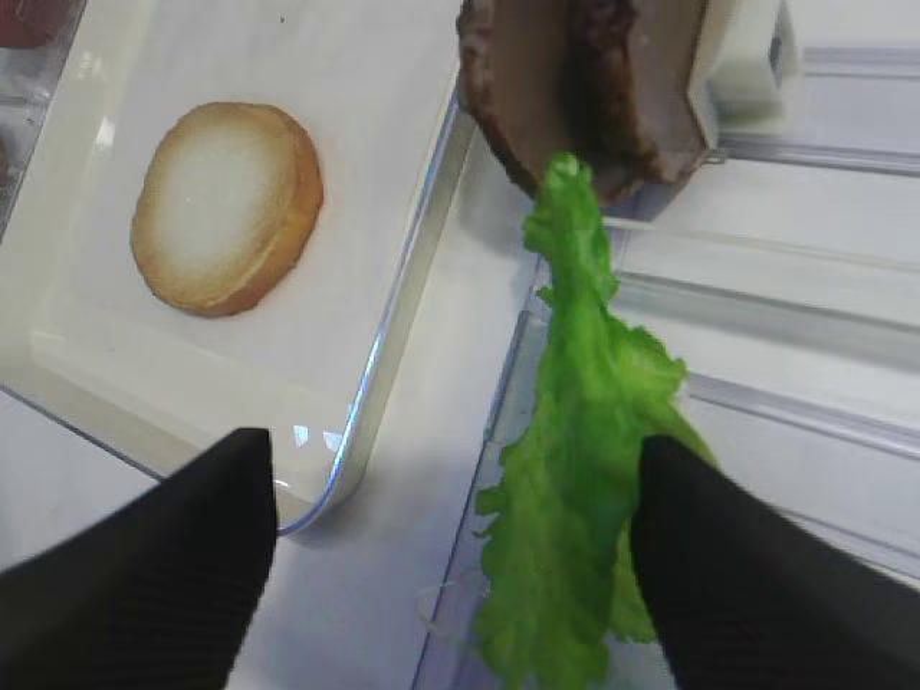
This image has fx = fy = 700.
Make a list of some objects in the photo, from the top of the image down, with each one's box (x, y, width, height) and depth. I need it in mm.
1. white tray: [0, 0, 464, 529]; 352 mm
2. clear plastic container: [414, 0, 506, 690]; 202 mm
3. clear plastic container: [0, 0, 85, 240]; 406 mm
4. white plastic block: [709, 0, 92, 119]; 173 mm
5. round bread bun: [131, 102, 192, 216]; 293 mm

